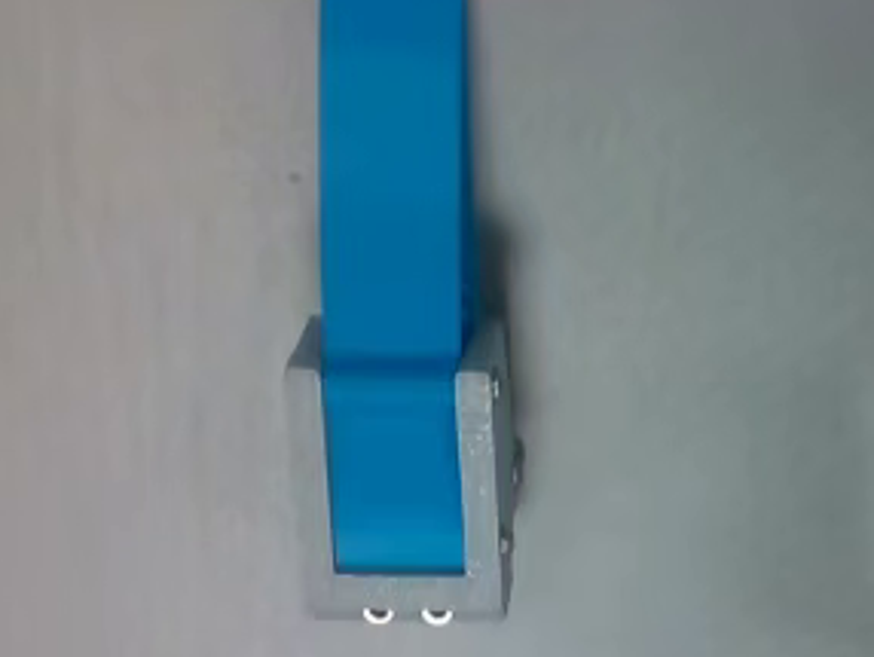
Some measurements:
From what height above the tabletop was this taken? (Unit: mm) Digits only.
355
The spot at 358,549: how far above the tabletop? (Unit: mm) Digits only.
40
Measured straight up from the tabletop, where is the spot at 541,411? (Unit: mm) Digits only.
0
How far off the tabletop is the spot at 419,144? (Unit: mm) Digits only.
21
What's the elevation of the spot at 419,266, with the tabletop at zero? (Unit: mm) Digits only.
29
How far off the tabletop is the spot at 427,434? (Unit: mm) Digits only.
40
